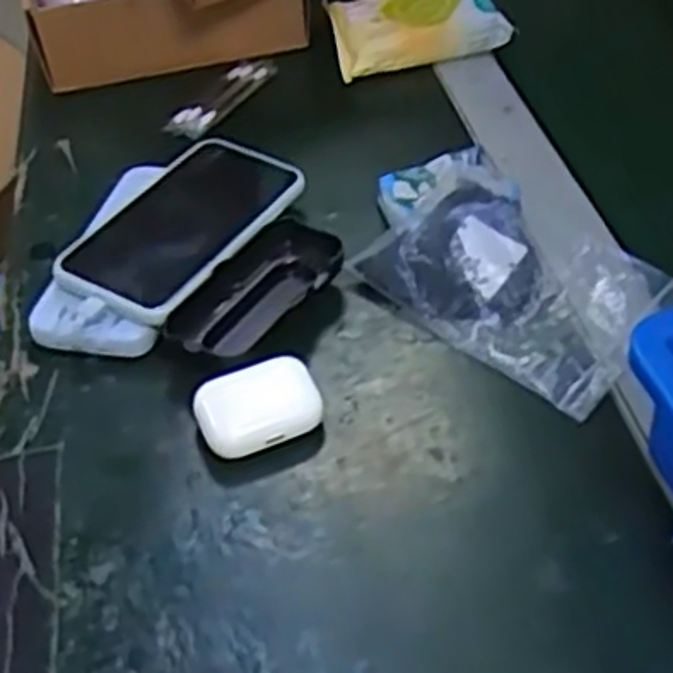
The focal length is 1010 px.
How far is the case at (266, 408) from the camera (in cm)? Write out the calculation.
Edge pixels: (198, 430), (317, 387)
Actual size across the line of sight ≈ 6.2 cm
Apparent size = √((317 - 198)² + (430 - 387)²) = 127 px
Depth = focal length × actual size / apparent size = 1010 × 6.2 / 127 = 49.3 cm
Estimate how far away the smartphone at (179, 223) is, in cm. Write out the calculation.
Edge pixels: (103, 300), (262, 152)
Actual size across the line of sight ≈ 12.7 cm
Apparent size = √((262 - 103)² + (300 - 152)²) = 217 px
Depth = focal length × actual size / apparent size = 1010 × 12.7 / 217 = 59.1 cm
